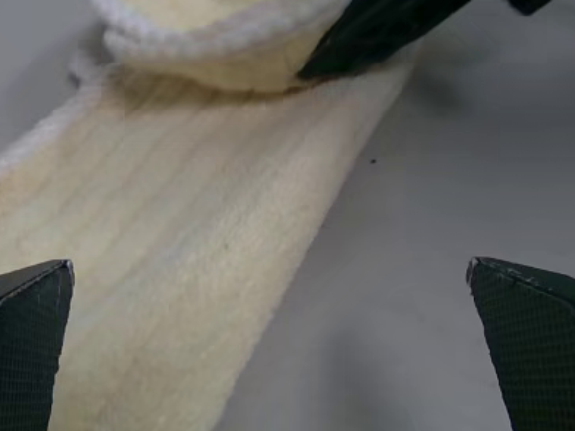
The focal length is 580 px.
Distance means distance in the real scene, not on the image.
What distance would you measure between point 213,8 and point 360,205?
11.0 cm

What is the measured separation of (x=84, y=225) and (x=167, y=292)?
0.145ft

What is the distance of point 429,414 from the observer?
0.460 ft

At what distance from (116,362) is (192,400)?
20mm

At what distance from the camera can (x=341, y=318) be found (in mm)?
156

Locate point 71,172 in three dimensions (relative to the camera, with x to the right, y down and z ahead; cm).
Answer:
(-7.5, -1.5, 19.4)

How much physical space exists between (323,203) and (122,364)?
0.079m

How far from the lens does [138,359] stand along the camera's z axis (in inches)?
5.32

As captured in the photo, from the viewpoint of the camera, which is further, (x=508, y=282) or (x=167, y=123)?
(x=167, y=123)

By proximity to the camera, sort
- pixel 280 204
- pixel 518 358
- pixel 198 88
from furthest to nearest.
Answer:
pixel 198 88, pixel 280 204, pixel 518 358

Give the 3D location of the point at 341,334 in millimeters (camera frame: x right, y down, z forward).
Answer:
(14, 31, 153)

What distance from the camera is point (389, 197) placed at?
0.620 ft

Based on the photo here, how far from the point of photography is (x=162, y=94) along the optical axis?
0.725 feet

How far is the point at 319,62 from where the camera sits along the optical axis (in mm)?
200

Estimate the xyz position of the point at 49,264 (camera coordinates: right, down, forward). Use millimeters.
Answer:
(-41, 9, 96)

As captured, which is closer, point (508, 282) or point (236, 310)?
point (508, 282)

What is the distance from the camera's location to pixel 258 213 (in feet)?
0.549

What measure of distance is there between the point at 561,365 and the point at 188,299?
91 mm

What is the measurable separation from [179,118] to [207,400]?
11.2 centimetres

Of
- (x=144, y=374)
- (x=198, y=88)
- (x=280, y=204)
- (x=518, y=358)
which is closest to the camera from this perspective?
(x=518, y=358)

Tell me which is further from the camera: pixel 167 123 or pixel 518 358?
pixel 167 123

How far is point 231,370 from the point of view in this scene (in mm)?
142

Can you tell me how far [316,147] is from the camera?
0.189 metres
